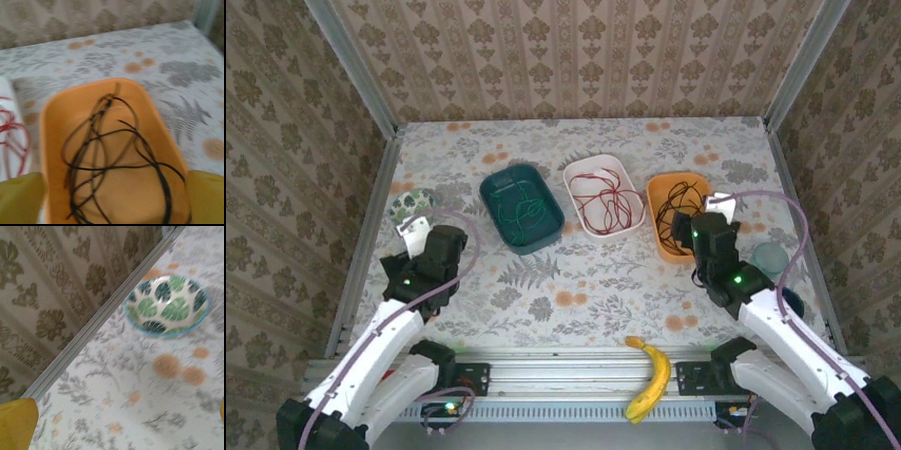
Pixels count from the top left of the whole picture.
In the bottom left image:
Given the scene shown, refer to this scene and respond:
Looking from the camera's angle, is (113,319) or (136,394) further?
(113,319)

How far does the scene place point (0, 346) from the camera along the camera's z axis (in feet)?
0.991

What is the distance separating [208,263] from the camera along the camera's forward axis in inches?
14.45

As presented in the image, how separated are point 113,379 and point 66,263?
0.222 meters

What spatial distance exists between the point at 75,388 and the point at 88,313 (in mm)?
196

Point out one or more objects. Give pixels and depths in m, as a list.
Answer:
- leaf-patterned bowl [168, 304]: 0.316 m

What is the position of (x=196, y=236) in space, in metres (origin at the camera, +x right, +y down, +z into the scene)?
(0.208, -0.248, 0.433)

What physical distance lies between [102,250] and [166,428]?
0.353 m

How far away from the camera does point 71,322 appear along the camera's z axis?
401 mm

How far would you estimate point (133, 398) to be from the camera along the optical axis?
256mm

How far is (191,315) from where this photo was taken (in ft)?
0.926

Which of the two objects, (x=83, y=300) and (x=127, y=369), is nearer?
(x=127, y=369)

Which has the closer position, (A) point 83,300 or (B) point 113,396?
(B) point 113,396

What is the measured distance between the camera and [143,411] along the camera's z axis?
24.2cm

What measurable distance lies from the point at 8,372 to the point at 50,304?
141 millimetres

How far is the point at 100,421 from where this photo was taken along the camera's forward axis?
0.250m

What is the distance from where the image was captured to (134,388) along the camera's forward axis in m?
0.263

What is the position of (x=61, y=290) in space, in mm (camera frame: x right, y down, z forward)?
(-93, -88, 352)
